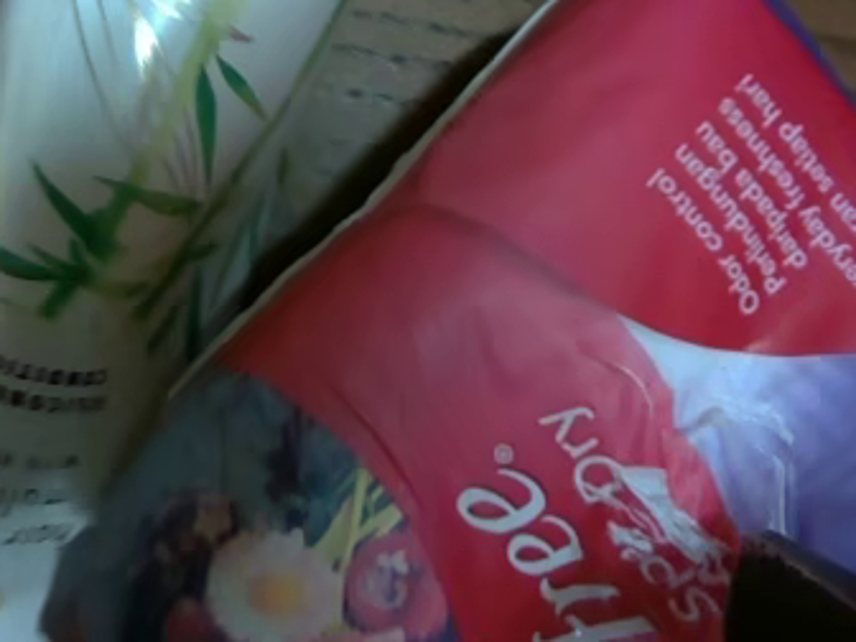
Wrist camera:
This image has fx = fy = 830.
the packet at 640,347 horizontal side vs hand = Right.
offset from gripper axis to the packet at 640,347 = 3.9 cm to the right, then 2.1 cm up.
